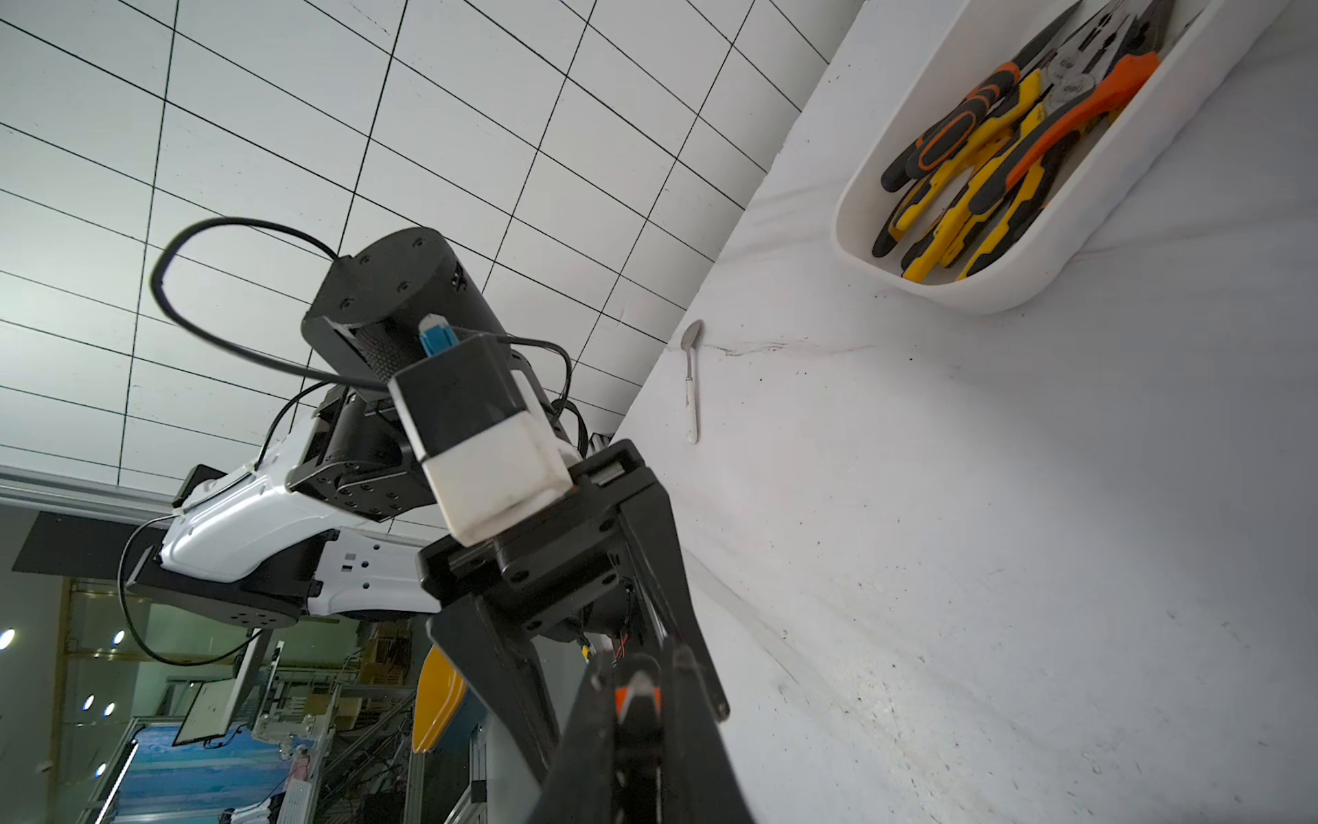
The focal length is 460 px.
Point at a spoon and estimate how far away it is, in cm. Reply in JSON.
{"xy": [697, 324], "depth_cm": 63.9}
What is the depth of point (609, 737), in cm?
7.1
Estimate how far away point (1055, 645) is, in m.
0.251
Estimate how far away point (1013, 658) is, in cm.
26.3
